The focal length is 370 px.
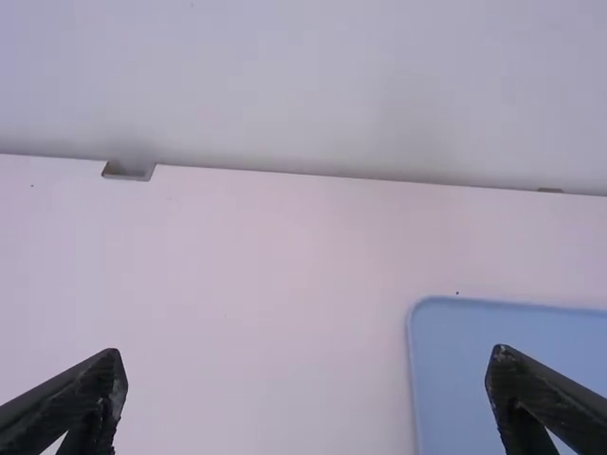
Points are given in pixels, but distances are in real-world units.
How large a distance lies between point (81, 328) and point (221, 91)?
295 mm

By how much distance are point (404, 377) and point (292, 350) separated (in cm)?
11.0

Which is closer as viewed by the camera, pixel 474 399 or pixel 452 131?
pixel 474 399

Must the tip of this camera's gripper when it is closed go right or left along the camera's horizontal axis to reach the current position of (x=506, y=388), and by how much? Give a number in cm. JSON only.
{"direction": "right", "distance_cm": 4.6}

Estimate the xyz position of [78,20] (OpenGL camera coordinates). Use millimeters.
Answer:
(-231, 216, -376)

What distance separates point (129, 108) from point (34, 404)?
0.464 m

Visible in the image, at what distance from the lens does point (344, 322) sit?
381 millimetres

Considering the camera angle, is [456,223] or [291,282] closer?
[291,282]

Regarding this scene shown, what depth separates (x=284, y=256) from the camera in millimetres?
424

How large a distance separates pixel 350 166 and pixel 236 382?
313mm

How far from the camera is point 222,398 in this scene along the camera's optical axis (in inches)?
13.13

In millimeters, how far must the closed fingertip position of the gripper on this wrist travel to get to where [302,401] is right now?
268

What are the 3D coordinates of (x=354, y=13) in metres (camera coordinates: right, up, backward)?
(0.048, 0.211, -0.356)

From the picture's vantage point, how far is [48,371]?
33.9 centimetres

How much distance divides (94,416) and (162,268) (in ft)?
1.122

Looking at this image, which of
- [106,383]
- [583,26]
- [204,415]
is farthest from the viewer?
[583,26]

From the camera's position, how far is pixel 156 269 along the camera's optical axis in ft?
1.331

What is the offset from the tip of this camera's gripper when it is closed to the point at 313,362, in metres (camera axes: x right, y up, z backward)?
(0.008, -0.090, -0.261)

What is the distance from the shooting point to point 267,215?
45.6 cm

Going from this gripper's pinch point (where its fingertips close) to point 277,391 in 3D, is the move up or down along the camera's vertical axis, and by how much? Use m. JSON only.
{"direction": "down", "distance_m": 0.112}

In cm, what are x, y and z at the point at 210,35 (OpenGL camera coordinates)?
(-9.7, 20.2, -38.0)

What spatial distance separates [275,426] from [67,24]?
0.445 metres

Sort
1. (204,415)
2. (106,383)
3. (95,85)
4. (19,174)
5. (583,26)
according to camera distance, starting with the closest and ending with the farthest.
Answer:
1. (106,383)
2. (204,415)
3. (583,26)
4. (95,85)
5. (19,174)

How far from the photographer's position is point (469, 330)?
1.244 ft

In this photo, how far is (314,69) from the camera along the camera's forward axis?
0.404 meters

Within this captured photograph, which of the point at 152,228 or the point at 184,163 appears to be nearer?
the point at 152,228

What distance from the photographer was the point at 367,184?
0.496 m
